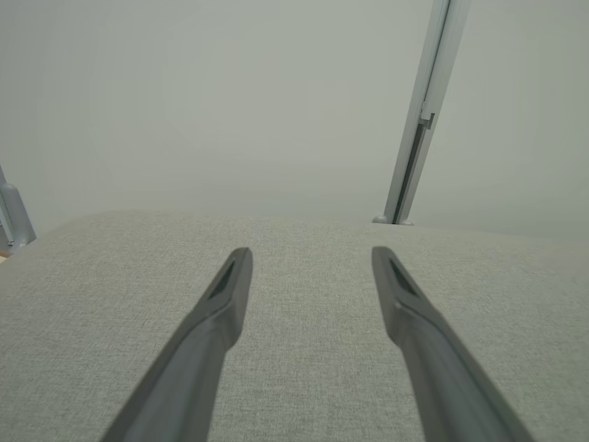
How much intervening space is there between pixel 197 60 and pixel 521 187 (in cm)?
81.1

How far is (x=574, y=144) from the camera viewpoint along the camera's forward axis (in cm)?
64.0

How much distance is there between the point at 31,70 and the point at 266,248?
2.347ft

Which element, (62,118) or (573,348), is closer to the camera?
(573,348)

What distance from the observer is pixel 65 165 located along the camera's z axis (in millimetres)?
771

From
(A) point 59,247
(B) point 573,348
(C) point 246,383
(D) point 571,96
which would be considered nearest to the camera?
(C) point 246,383

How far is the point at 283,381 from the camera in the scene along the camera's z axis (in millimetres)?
207

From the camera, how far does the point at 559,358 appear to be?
0.226 meters

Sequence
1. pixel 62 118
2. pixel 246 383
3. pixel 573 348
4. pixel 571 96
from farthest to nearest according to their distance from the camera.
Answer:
1. pixel 62 118
2. pixel 571 96
3. pixel 573 348
4. pixel 246 383

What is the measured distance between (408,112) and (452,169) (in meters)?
0.179

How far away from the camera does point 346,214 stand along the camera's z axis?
0.787 meters

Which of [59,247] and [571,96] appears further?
[571,96]

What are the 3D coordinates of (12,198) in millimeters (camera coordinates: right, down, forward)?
(-729, -58, 809)

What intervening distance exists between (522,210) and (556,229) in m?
0.128

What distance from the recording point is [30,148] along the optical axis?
2.479 feet

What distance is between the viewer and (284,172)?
748 millimetres

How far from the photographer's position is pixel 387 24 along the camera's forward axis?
596mm

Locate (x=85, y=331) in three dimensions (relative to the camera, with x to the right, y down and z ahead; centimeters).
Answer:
(-16.6, 8.8, 24.4)

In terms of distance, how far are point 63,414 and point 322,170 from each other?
2.111 ft

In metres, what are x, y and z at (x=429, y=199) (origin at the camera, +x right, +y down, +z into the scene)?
(0.345, -0.056, 0.738)

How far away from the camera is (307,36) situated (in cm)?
61.6

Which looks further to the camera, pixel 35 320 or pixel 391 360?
pixel 35 320

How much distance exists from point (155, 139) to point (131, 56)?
0.563 ft
